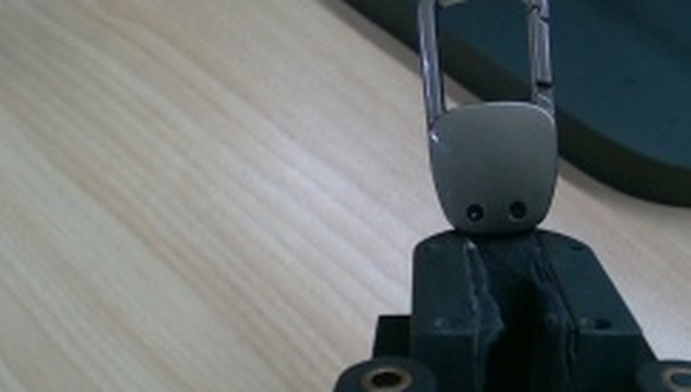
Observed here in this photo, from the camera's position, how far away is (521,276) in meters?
0.092

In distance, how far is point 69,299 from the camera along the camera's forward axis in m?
0.259

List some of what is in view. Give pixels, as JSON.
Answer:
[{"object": "small metal key clip", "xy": [490, 120]}]

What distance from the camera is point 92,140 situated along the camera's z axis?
0.295 m

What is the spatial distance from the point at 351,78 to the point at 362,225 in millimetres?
75

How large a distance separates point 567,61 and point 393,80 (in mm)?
80

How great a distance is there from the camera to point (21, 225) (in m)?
0.279

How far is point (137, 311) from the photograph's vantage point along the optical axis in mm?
251

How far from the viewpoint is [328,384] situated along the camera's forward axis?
0.736ft

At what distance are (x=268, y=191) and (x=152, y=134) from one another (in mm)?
62

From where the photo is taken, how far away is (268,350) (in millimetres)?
234

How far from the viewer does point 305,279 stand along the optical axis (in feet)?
0.807

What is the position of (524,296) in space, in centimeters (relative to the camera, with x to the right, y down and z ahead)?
(2.7, 1.5, 9.1)

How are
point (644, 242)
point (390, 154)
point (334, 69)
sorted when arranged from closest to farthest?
point (644, 242) < point (390, 154) < point (334, 69)

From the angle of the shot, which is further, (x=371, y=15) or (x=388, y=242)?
(x=371, y=15)

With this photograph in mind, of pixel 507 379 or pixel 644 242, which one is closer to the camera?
pixel 507 379

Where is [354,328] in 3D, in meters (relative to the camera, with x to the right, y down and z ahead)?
(0.004, 0.050, 0.233)

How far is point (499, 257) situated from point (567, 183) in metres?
0.166
